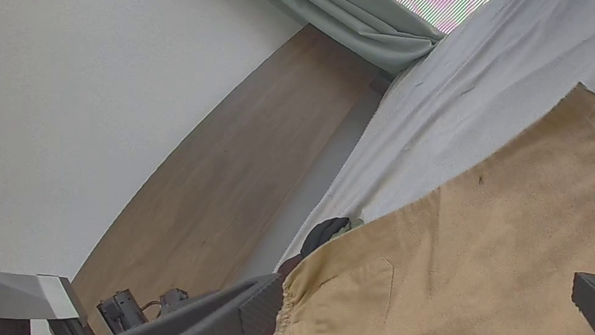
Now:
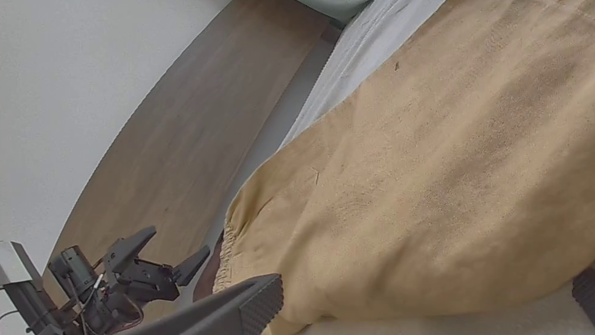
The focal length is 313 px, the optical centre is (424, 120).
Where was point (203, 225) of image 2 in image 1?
[239, 262]
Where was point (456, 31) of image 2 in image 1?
[550, 169]
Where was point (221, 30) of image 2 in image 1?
[274, 70]
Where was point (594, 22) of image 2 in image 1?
out of view
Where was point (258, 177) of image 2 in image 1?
[323, 252]
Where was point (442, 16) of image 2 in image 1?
[529, 138]
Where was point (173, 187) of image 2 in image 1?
[212, 221]
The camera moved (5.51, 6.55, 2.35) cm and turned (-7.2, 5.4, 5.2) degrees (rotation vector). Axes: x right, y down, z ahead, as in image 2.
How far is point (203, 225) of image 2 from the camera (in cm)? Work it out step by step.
In image 1: (239, 262)
Lens distortion: too large to triangulate
Depth by eye ≈ 76.6 cm
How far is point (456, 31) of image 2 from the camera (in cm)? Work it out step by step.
In image 1: (550, 169)
Lens distortion: small
Without the rotation = (550, 169) rotated by (7.2, -5.4, -5.2) degrees = (518, 119)
Parallax in y = 119 − 31 = 88 px
Pixels from centre = 119 − 120 = -1 px
Depth = (focal length × move down − pixels from centre × move ahead) / parallax = (313 × 6.55 − (-1) × 2.35) / 88 = (2050.15 − (-2.35)) / 88 = 2052.5 / 88 = 23.3 cm
